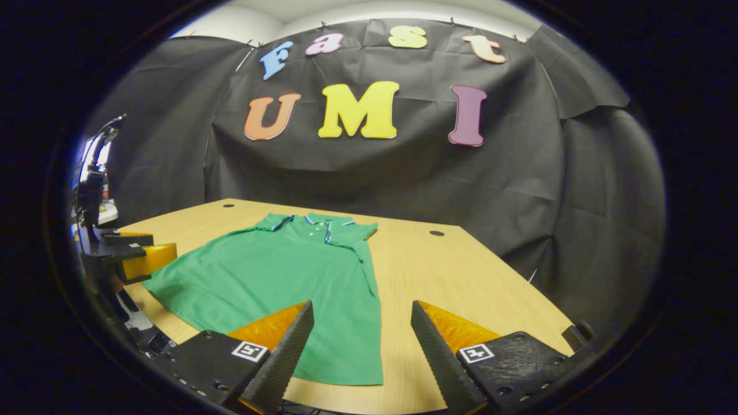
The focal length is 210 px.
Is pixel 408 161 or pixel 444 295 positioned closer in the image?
pixel 444 295

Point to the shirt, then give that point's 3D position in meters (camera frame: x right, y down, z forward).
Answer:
[288,280], at (-0.141, 0.144, 0.308)

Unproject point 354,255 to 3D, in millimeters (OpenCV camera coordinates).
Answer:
(-33, 122, 432)

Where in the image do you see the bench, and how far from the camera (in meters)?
(462, 280), 0.350 meters

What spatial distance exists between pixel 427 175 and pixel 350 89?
56.2 cm

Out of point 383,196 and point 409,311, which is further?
point 383,196

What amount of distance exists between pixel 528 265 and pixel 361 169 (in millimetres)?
874

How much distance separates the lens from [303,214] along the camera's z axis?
29.77 inches

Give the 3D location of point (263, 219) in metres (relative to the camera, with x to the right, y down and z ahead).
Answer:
(-0.350, 0.040, 0.596)

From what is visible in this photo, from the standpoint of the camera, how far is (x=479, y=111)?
24.45 inches

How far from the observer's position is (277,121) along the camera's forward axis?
32.84 inches

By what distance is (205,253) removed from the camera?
1.056 feet

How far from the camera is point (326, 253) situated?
428 millimetres

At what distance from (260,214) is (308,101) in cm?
64.1

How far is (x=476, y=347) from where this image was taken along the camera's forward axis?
6.0 cm

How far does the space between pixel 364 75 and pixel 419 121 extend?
374 mm

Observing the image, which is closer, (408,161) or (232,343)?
(232,343)

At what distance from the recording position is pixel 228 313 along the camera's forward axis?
0.601ft

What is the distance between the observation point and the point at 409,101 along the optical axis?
0.698 metres
